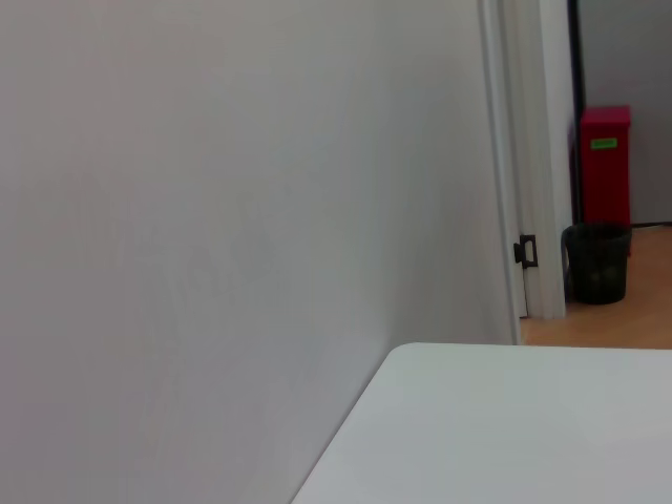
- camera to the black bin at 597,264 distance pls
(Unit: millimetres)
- 2372 millimetres.
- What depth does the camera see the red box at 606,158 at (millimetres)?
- 2654 millimetres.
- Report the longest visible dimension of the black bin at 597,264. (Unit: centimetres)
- 31.1 centimetres.
